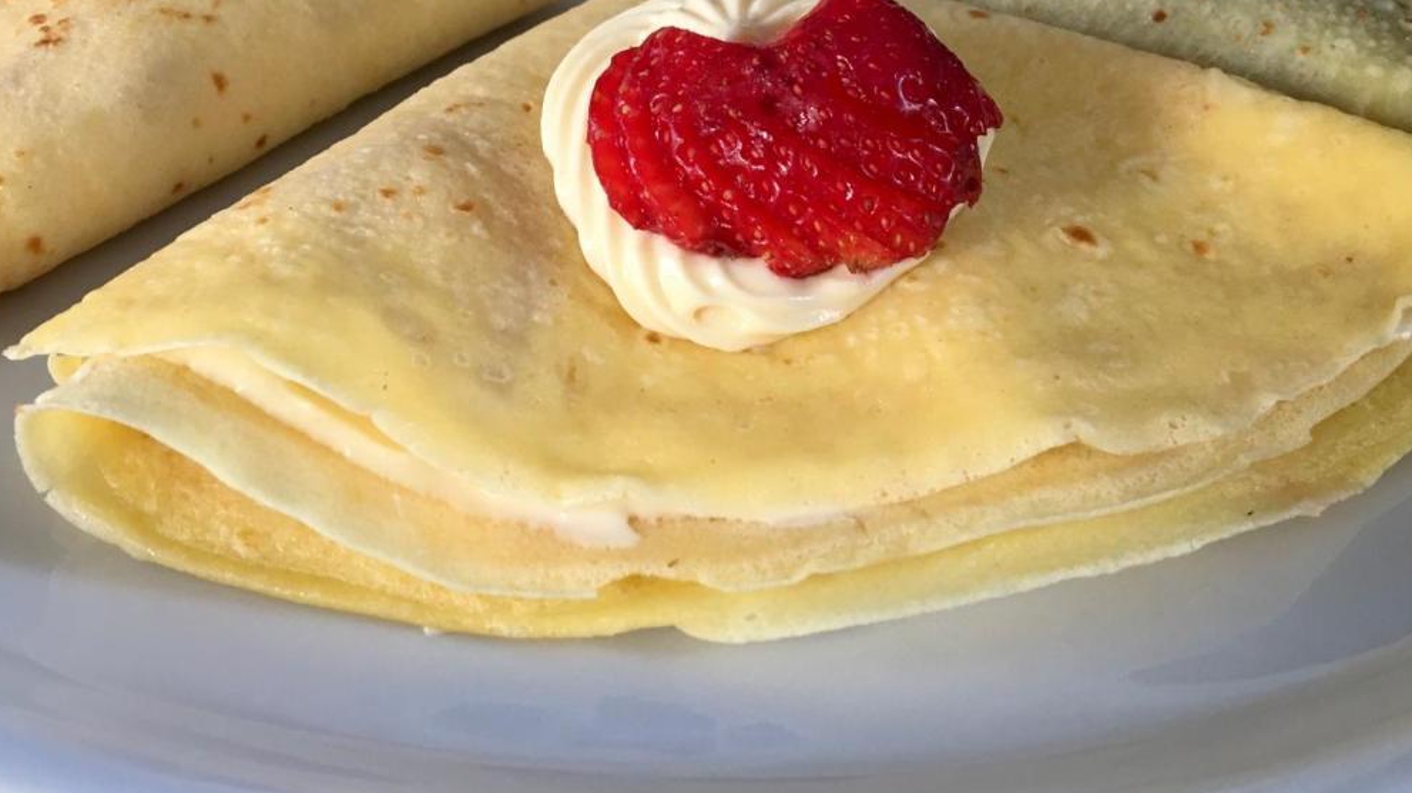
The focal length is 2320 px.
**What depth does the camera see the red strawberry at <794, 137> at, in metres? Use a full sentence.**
The red strawberry at <794, 137> sits 0.256 metres from the camera.

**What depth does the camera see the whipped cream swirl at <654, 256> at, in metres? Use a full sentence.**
The whipped cream swirl at <654, 256> sits 0.261 metres from the camera.

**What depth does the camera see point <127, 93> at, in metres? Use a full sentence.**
Point <127, 93> sits 0.315 metres from the camera.

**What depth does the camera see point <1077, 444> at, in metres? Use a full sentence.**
Point <1077, 444> sits 0.255 metres from the camera.

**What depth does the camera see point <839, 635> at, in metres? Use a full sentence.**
Point <839, 635> sits 0.250 metres from the camera.

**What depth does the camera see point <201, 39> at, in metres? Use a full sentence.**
Point <201, 39> sits 0.325 metres from the camera.

